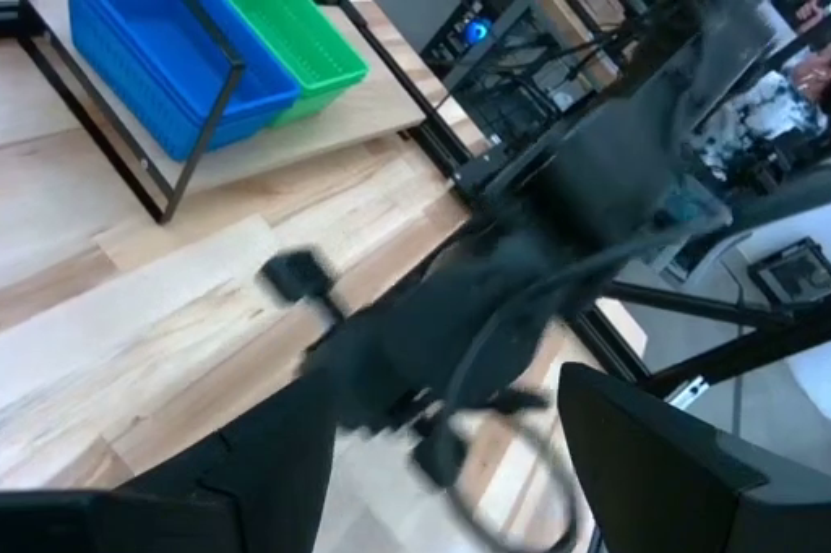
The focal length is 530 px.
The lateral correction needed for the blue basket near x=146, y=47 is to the left.
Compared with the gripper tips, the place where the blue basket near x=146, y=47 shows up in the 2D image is higher.
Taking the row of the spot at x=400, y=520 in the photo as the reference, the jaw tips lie above it.
